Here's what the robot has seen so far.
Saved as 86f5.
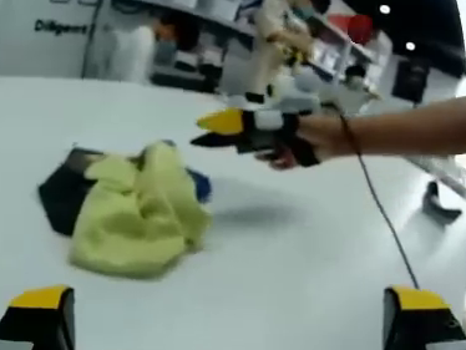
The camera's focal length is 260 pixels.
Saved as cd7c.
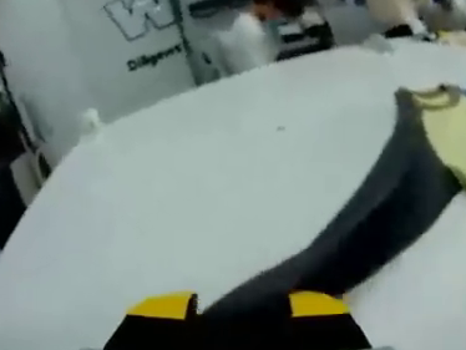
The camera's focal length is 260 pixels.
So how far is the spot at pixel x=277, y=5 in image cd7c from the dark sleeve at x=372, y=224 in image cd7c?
1356 mm
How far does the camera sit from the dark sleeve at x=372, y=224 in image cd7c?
173 mm
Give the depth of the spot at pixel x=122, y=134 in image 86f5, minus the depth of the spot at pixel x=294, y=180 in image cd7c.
236 mm
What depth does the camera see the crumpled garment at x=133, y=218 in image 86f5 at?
242 mm
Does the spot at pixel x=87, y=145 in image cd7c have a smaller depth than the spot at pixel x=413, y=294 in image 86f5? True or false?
False
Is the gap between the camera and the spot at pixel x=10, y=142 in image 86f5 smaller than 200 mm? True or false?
False
